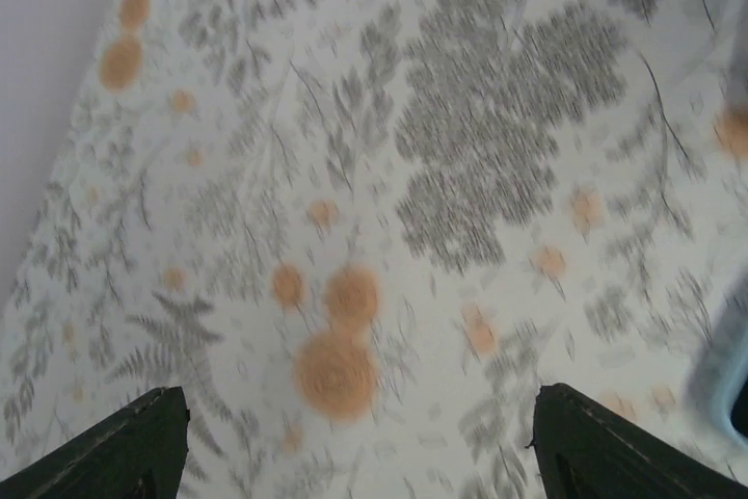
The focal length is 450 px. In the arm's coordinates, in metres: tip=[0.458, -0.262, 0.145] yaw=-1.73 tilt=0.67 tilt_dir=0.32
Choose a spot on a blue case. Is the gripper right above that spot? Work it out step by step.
Blue case: pixel (738, 368)
Spot straight below the gripper: (452, 356)
Gap right in the picture ≈ 0.109 m
Gap up in the picture ≈ -0.002 m
Picture right, in the arm's axes = (cos(yaw), sin(yaw)) = (cos(-1.73), sin(-1.73)) = (-0.159, -0.987)
Picture up, in the arm's axes = (-sin(yaw), cos(yaw)) = (0.987, -0.159)
Move = gap right * picture right + gap up * picture up = 0.109 * (-0.159, -0.987) + (-0.002) * (0.987, -0.159) = (-0.019, -0.107) m
Target = tip + move = (0.458, -0.262) + (-0.019, -0.107) = (0.439, -0.369) m
Length of the move = sqrt((-0.019)^2 + (-0.107)^2) = 0.109 m
Lined up (within 0.02 m)? 0.109 >= 0.02, so no
